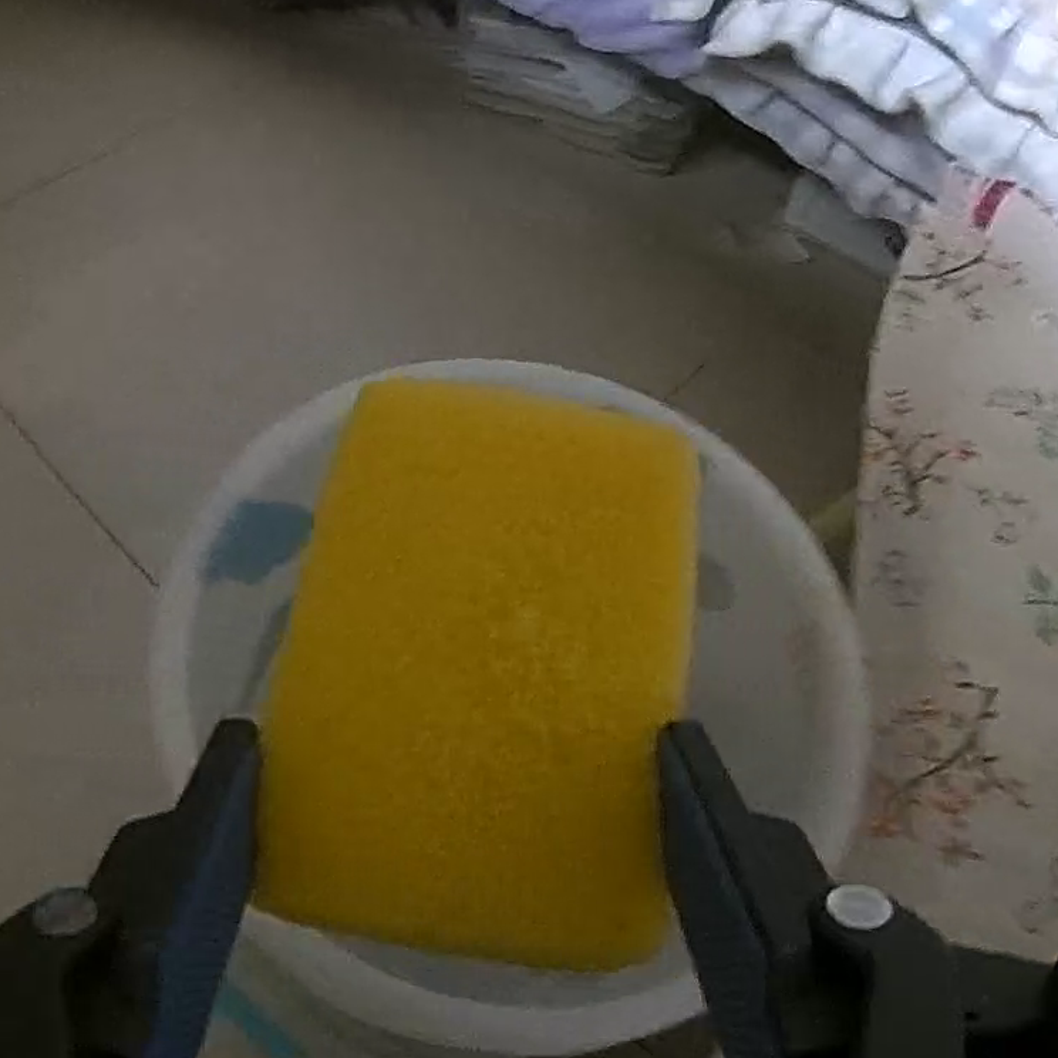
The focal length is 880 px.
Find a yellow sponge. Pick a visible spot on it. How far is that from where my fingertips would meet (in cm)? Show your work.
Where the fingertips would meet: pixel (457, 754), depth ≈ 13.1 cm
Yellow sponge: pixel (481, 666), depth ≈ 11.5 cm
Ahead = object depth − fingertip depth = 11.5 − 13.1 = -1.6 cm
Right of the fingertips ≈ 0.3 cm
Down from the fingertips ≈ -1.6 cm
Distance = √(ahead² + right² + down²) = √((-1.6)² + 0.3² + (-1.6)²) = 2.3 cm
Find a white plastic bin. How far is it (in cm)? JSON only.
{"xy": [781, 706], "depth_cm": 23.7}
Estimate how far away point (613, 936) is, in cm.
10.2
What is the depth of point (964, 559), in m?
0.233
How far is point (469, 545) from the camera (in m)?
0.123
